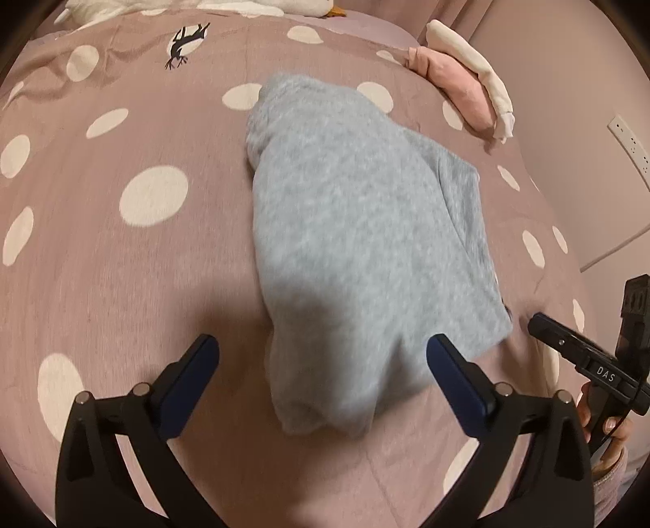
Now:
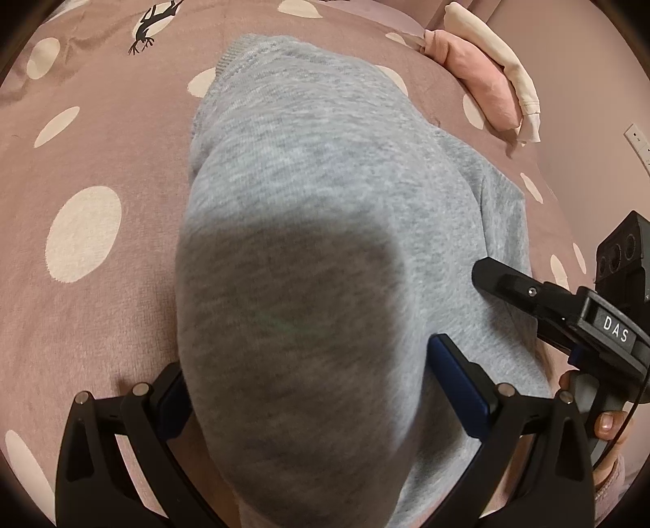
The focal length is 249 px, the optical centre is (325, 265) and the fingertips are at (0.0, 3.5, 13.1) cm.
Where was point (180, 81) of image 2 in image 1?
[216, 95]
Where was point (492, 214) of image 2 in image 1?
[448, 183]
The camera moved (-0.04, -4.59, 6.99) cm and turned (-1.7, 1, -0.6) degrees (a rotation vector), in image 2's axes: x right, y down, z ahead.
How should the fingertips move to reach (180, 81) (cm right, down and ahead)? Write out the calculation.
In image 1: (216, 95)
Lens distortion: too large to triangulate
Depth by eye ~ 16.3 cm
Right of the camera ~ -14.3 cm
Down from the camera ~ -18.1 cm
From the fingertips = (right, down, depth) - fingertips = (-14.3, -18.1, 16.3) - (0.0, 3.5, 13.1) = (-14.3, -21.6, 3.2) cm
Would closing now pinch that exact spot? no
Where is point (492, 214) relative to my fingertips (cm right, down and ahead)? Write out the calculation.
In image 1: (448, 183)
Lens distortion: too large to triangulate
Depth by eye ~ 13.7 cm
Right of the camera ~ 11.1 cm
Down from the camera ~ -3.4 cm
From the fingertips = (right, down, depth) - fingertips = (11.1, -3.4, 13.7) - (0.0, 3.5, 13.1) = (11.1, -6.9, 0.6) cm
Would closing now pinch that exact spot? no
